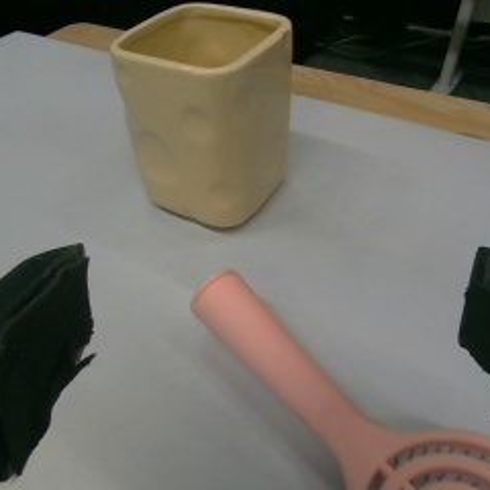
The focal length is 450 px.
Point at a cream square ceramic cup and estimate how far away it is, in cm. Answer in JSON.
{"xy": [207, 113], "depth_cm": 22.3}
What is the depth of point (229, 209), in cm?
27.1
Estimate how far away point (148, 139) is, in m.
0.258
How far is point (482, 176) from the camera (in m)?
0.311
